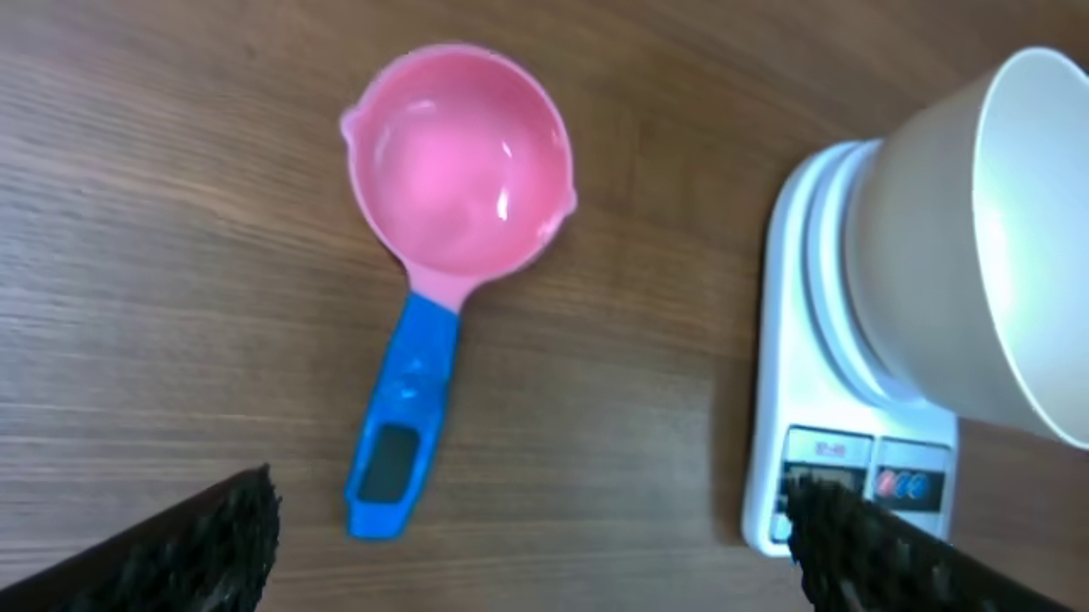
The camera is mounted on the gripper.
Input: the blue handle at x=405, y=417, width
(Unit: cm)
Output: That'd be about 2.5 cm.
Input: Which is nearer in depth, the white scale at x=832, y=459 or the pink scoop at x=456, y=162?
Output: The nearer one is the pink scoop.
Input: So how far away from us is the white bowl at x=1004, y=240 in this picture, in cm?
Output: I'd estimate 30.3 cm.
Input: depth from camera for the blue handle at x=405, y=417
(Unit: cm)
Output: About 17.7 cm from the camera.
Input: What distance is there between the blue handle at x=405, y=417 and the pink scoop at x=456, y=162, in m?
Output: approx 0.094 m
